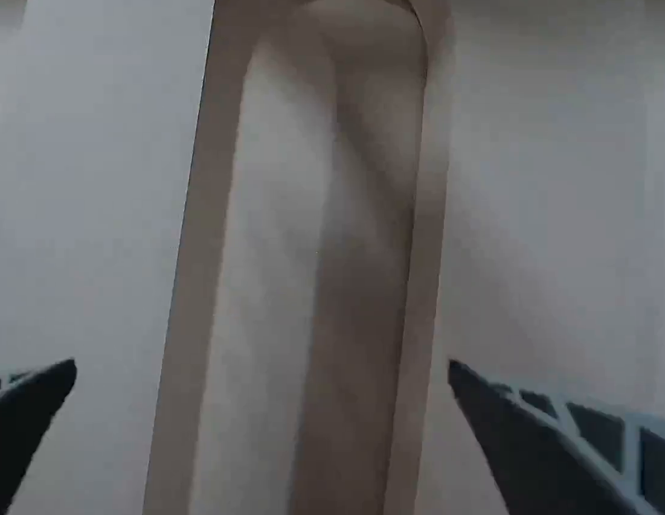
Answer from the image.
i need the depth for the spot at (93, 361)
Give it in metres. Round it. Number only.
1.4
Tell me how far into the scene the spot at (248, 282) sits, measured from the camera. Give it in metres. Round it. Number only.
1.8
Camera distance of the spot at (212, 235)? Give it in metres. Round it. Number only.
1.7
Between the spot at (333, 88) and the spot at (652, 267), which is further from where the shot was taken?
spot at (652, 267)
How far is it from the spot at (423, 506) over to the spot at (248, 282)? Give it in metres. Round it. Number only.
0.8
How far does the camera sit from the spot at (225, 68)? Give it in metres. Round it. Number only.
1.8
